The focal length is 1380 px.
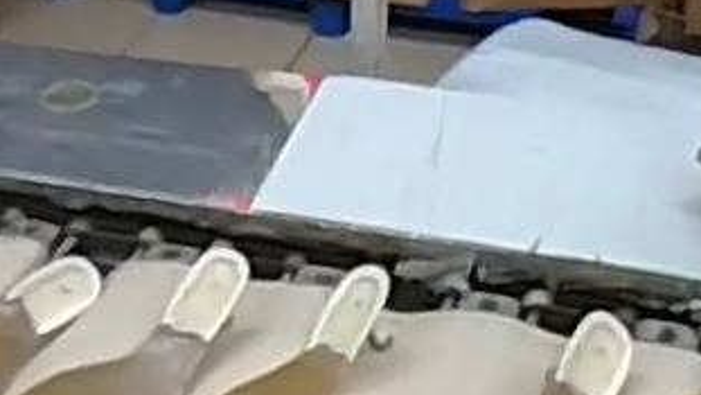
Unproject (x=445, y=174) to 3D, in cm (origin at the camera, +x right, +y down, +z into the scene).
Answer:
(8.0, -1.9, 119.3)

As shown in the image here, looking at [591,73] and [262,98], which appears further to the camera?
[591,73]

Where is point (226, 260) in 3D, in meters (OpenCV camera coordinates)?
(-0.095, 0.049, 1.060)

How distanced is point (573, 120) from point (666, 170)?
11.5cm

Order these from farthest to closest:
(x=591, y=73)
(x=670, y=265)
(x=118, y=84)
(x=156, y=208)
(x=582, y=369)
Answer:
(x=591, y=73)
(x=118, y=84)
(x=156, y=208)
(x=670, y=265)
(x=582, y=369)

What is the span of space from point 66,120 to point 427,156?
0.347 m

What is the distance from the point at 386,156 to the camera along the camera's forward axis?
121.9 centimetres

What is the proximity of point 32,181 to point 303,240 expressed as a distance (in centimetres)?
27.3

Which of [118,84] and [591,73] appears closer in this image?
[118,84]

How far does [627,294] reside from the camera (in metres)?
1.084

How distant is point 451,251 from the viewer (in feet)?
3.680

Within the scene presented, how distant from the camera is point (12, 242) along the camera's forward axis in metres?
1.152

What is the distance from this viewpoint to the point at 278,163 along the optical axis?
3.992 feet

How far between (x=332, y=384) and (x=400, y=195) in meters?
0.220

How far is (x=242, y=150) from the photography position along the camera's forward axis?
1.243m

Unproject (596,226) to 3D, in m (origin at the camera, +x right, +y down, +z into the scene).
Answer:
(0.193, 0.023, 1.123)

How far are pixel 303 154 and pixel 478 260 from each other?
7.94 inches

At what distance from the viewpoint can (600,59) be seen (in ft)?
5.568

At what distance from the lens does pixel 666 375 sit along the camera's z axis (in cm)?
99.2

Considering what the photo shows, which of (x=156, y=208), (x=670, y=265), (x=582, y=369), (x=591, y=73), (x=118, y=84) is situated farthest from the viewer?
(x=591, y=73)

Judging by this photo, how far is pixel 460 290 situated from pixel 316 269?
0.399ft

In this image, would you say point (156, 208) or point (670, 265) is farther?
point (156, 208)

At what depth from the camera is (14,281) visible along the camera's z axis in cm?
109.7
